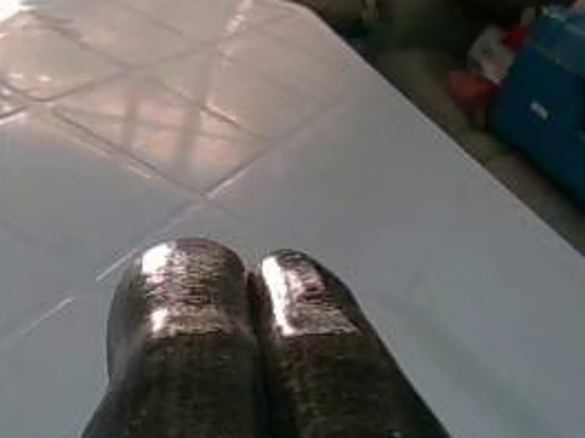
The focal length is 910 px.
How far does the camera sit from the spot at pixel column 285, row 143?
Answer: Around 515 millimetres.
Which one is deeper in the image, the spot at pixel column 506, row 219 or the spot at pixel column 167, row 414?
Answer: the spot at pixel column 506, row 219
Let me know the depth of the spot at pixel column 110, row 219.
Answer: Maybe 371 millimetres.
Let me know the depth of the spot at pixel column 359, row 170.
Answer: Roughly 516 millimetres from the viewpoint.
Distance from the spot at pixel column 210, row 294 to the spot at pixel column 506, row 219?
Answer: Somewhere around 456 millimetres.
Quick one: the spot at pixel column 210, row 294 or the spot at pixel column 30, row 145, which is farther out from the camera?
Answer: That's the spot at pixel column 30, row 145.
